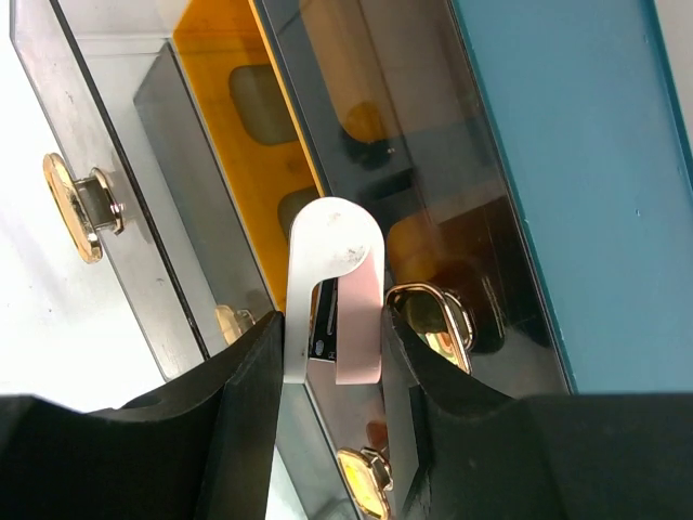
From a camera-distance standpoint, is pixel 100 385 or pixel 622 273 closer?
pixel 622 273

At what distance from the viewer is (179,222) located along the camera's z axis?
0.289m

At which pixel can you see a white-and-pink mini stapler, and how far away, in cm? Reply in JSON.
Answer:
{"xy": [330, 249], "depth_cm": 13.7}

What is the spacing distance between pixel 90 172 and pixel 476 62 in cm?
13.6

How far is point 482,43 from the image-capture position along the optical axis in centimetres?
12.2

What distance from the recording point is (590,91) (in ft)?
0.583

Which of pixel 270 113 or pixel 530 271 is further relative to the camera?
pixel 270 113

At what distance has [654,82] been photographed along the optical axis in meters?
0.243

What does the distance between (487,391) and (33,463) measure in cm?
6.7

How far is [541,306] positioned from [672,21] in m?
0.285

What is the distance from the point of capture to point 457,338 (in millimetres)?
142

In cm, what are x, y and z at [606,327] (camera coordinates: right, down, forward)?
(9.4, 2.4, 15.5)

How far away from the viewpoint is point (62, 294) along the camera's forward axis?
24.2 centimetres

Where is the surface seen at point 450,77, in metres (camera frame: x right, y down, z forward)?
(0.030, -0.054, 0.124)

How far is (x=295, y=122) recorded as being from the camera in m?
0.172

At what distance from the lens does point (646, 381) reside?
17.5 cm

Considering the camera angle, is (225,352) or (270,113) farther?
(270,113)

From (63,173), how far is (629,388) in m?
0.218
